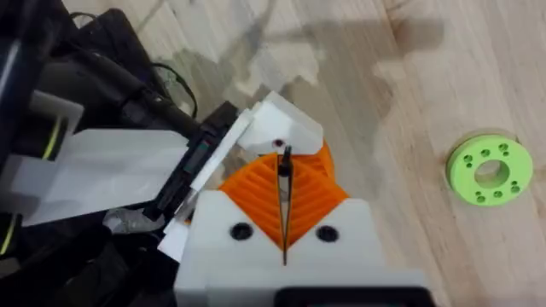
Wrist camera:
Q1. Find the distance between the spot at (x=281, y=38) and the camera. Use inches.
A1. It's 14.8 inches away.

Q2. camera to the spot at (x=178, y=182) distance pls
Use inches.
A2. Somewhere near 9.5 inches.

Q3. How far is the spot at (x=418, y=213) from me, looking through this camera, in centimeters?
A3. 42.3 centimeters.

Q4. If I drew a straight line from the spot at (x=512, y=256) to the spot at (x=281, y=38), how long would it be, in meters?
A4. About 0.423 meters, straight-line.

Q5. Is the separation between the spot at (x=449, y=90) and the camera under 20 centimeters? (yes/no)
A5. No.

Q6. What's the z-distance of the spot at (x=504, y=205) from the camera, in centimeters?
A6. It's about 40.2 centimeters away.

